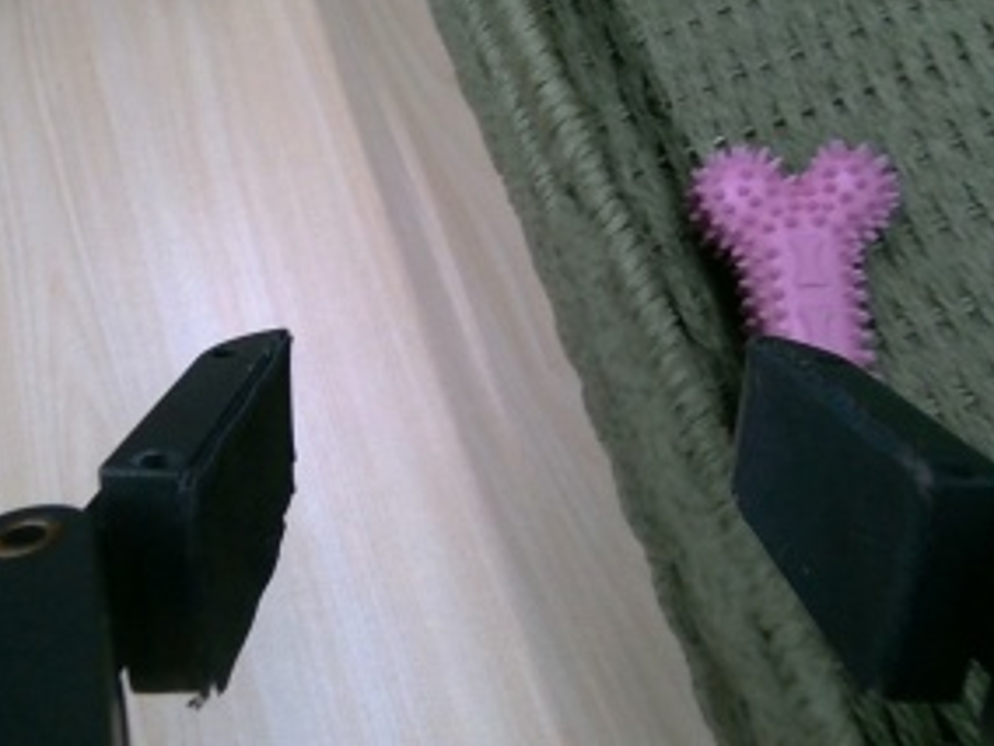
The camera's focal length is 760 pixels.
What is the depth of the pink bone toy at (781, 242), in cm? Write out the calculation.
Physical span ≈ 4.5 cm
Opposite edges: (705, 231), (867, 256)
Span in the image = √((867 - 705)² + (256 - 231)²) = 164 px
Distance from the camera = focal length · physical span / span in the image = 760 · 4.5 / 164 = 20.9 cm
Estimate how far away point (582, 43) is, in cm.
27.0
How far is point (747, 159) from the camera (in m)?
0.22
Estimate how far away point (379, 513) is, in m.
0.25
